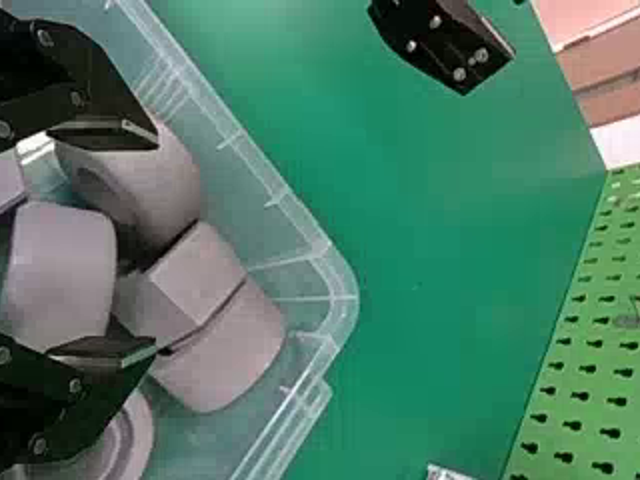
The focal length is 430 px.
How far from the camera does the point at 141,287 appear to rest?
285mm

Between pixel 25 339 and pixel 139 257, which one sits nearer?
pixel 25 339

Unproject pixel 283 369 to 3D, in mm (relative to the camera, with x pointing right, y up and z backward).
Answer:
(-25, -89, -298)

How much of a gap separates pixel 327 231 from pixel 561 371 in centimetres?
48.3

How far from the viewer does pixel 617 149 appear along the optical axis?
1.17 m

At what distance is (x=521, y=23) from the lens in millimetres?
812

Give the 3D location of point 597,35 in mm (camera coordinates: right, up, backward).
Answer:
(1245, 924, -1871)

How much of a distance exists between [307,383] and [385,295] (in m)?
0.26

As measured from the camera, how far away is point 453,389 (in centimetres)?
57.2

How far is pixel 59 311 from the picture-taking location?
0.24 m

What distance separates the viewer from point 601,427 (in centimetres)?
57.4

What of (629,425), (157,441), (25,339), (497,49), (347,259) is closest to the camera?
(25,339)

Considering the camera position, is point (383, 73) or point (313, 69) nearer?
point (313, 69)

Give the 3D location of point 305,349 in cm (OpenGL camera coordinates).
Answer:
(-1.0, -7.6, -30.0)

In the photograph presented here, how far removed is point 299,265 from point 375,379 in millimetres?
240

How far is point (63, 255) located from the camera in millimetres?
246

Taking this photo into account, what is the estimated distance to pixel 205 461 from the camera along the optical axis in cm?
27.0

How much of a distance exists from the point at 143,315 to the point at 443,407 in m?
0.42

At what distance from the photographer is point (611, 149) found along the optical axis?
1.21 meters

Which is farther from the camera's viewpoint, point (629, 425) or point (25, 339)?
point (629, 425)

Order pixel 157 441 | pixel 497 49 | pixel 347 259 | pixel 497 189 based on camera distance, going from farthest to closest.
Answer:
pixel 497 189 > pixel 347 259 > pixel 157 441 > pixel 497 49

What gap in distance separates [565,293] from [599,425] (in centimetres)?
27.5

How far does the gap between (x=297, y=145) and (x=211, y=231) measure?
0.649ft
